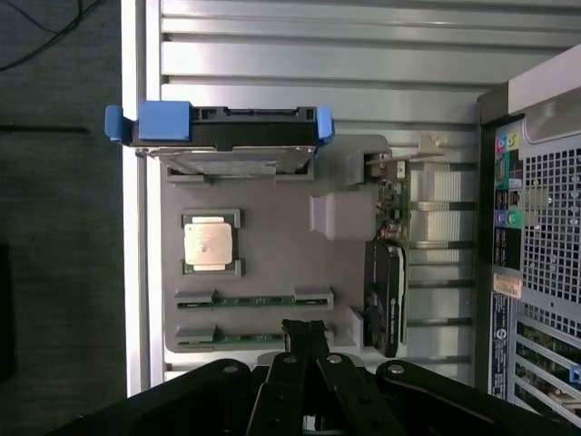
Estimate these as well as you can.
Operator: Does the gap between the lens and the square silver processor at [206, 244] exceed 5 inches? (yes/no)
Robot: yes
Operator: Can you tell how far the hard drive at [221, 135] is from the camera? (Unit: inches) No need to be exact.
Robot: roughly 7 inches
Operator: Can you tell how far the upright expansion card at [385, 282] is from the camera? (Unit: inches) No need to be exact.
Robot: roughly 11 inches
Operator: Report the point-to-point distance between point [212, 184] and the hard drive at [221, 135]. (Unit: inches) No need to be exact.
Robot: roughly 6 inches
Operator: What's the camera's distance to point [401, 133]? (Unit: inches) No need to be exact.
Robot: roughly 14 inches
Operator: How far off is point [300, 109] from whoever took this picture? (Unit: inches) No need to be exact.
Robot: roughly 8 inches
